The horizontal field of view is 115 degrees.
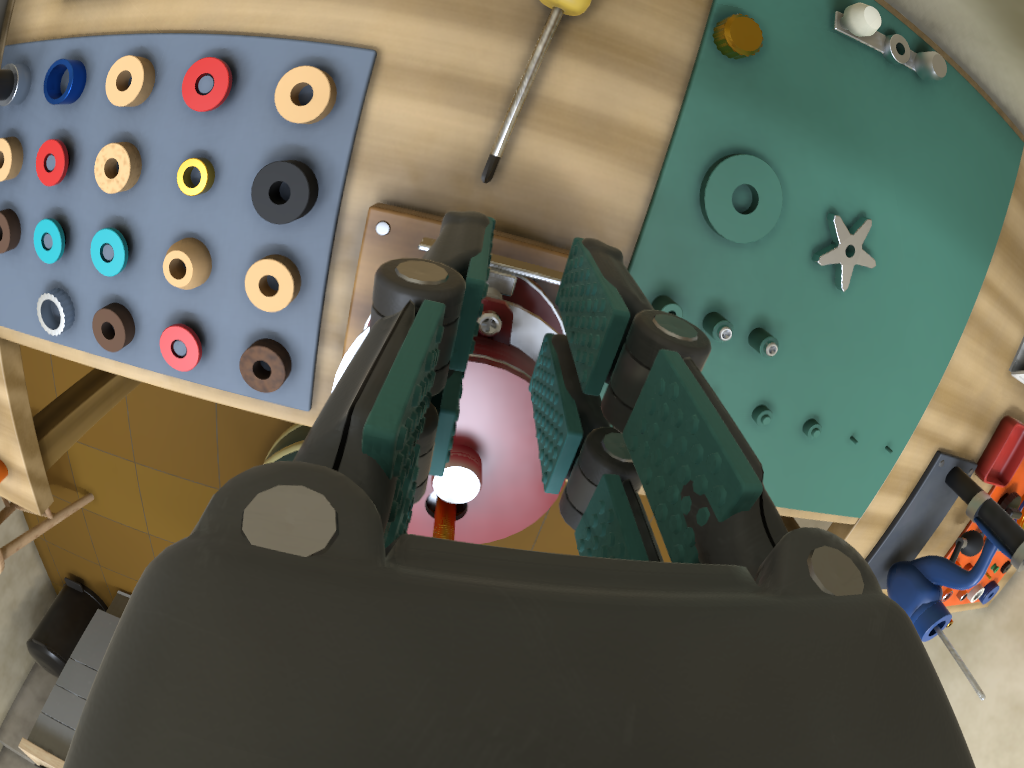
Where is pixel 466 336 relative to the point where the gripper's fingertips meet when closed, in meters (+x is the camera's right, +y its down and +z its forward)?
(-0.009, 0.002, -0.032)

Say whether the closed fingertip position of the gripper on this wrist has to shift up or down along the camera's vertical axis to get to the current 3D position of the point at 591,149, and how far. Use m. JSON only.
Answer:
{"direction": "up", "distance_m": 0.115}

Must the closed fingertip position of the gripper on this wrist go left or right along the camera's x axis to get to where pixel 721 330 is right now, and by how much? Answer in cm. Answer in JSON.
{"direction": "right", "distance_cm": 12.0}

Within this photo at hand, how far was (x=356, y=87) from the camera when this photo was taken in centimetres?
22.6

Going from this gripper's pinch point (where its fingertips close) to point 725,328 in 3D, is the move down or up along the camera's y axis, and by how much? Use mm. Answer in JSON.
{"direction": "up", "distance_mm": 21}

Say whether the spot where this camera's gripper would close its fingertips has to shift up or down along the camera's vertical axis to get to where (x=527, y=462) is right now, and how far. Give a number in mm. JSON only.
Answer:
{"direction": "down", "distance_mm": 41}

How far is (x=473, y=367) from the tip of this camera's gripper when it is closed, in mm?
44

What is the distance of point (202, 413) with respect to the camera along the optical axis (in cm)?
114.0

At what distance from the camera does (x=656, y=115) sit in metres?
0.24

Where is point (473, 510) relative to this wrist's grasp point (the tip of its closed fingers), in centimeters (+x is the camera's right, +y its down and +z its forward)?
(-1.6, 6.1, 6.9)

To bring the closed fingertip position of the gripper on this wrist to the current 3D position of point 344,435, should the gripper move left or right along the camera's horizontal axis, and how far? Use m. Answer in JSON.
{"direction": "left", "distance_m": 0.019}

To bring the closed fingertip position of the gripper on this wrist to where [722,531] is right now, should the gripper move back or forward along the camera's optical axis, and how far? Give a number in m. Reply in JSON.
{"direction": "back", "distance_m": 0.068}

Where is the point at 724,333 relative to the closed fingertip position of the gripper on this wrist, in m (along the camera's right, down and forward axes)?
(0.123, -0.018, 0.150)

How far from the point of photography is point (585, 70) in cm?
23.4

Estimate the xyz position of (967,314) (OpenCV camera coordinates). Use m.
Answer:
(0.377, -0.058, 0.300)

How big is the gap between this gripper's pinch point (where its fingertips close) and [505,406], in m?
0.05

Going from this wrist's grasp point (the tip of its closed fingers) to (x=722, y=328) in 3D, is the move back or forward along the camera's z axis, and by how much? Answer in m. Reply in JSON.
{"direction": "forward", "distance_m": 0.147}
